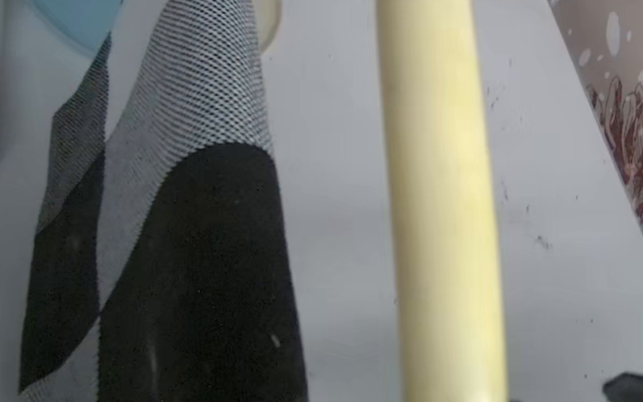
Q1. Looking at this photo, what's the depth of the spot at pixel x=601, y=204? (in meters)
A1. Approximately 0.637 meters.

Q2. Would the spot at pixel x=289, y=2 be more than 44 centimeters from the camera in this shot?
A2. yes

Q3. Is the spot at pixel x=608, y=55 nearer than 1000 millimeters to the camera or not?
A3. yes

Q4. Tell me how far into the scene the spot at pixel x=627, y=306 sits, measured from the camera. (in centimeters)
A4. About 58.4 centimeters.

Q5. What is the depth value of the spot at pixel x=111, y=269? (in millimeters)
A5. It's 215 millimeters away.

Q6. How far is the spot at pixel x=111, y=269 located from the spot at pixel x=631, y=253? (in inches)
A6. Just about 24.0 inches.

